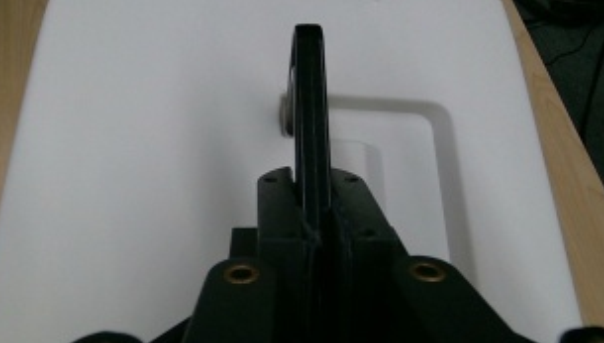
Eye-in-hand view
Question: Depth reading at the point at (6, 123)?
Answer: 0.309 m

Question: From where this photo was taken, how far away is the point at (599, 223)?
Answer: 0.402 m

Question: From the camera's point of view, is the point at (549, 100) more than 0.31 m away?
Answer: yep

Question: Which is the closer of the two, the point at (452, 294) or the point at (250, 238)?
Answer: the point at (452, 294)

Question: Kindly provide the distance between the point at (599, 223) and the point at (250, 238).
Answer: 0.418 m

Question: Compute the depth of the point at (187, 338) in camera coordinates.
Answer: 0.056 m

